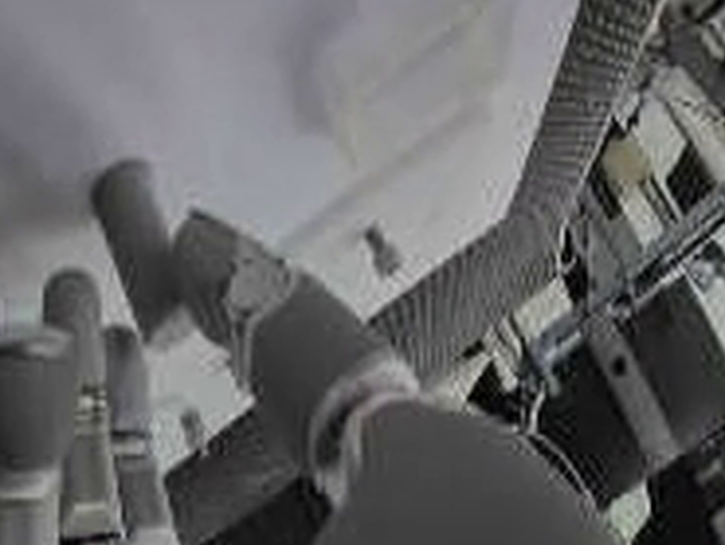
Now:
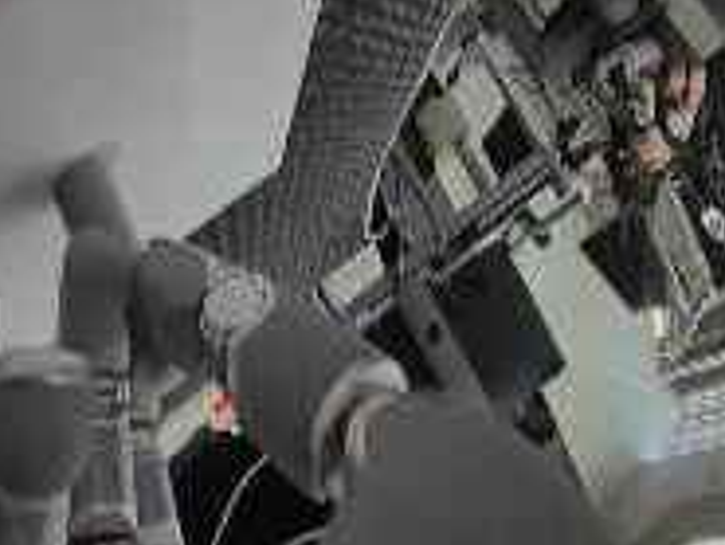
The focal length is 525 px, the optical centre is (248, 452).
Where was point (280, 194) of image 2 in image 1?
[493, 235]
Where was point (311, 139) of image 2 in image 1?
[520, 184]
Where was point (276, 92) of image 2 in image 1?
[509, 173]
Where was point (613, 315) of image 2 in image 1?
out of view
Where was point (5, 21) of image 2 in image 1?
[423, 154]
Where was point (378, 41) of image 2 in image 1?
[564, 136]
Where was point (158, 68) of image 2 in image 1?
[463, 169]
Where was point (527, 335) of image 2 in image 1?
[711, 370]
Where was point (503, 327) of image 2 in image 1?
[687, 362]
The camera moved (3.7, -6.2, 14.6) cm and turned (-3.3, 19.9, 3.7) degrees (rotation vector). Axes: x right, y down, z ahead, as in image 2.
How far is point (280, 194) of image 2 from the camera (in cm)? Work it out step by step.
In image 1: (493, 235)
Lens distortion: too large to triangulate
Depth ~ 27.7 cm
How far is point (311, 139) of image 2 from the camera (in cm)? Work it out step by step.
In image 1: (520, 184)
Lens distortion: too large to triangulate
Depth ~ 24.2 cm
